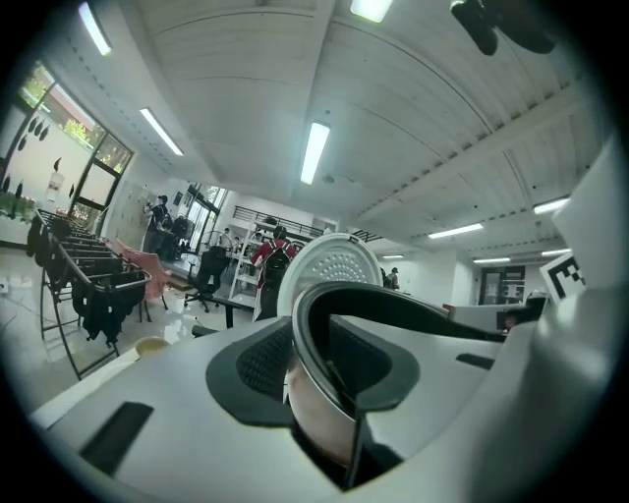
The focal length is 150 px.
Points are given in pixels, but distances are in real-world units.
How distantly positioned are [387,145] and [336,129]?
696mm

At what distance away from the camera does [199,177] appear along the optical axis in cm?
311.7

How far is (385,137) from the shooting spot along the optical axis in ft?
4.819

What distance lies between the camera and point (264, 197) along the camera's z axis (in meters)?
3.499

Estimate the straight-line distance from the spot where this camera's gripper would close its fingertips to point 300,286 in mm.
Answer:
146

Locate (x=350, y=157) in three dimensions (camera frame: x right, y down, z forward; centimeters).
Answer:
(57.1, -133.4, 200.0)

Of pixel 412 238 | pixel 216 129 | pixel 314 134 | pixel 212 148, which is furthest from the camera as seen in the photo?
pixel 412 238

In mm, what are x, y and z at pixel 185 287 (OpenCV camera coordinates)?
(-2586, 842, 2415)

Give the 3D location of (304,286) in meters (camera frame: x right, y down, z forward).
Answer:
(-0.015, 0.071, 0.256)

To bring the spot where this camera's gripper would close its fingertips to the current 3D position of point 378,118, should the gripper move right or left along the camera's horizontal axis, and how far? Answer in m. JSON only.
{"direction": "right", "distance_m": 0.730}

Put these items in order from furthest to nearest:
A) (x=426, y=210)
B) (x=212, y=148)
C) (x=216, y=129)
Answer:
(x=426, y=210) > (x=212, y=148) > (x=216, y=129)

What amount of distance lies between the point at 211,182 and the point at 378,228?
478.7 cm

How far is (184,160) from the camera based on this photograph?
256.2 cm

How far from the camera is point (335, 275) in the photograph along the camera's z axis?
295 mm

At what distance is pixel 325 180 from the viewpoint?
2.152 meters

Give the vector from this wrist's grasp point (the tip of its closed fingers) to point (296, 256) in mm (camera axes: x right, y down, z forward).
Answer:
(-34, -36, 131)

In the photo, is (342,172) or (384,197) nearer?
(342,172)

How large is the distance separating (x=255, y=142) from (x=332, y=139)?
123.7 centimetres

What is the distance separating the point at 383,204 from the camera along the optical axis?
2878mm

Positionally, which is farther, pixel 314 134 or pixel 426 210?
pixel 426 210

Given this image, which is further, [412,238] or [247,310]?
[412,238]

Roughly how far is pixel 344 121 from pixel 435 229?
11.692 feet

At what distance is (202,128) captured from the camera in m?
1.698

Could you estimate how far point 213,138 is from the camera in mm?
1935

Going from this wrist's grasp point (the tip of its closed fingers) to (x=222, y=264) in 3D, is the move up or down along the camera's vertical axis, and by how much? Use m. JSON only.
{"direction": "down", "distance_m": 0.264}

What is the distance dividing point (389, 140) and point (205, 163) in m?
3.357

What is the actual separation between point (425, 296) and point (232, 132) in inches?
251.91
